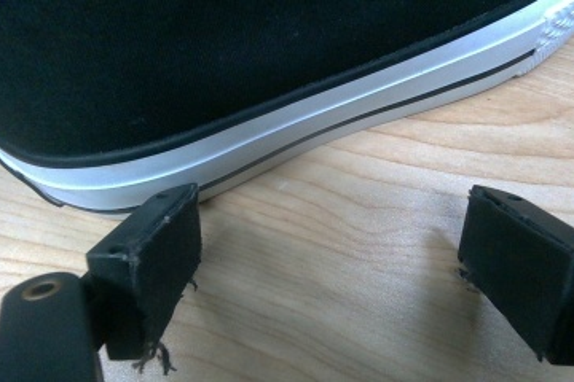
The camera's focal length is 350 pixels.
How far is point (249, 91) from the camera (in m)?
0.085
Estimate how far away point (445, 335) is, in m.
0.093
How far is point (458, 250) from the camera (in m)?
0.103
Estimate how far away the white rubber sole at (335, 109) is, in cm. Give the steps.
Physical size: about 17.4 cm
Endpoints: (37, 189), (556, 50)
Size in pixels = sqrt((556 - 37)^2 + (189 - 50)^2) = 537 px
Depth = focal length * physical size / size in pixels = 350 * 17.4 / 537 = 11.3 cm
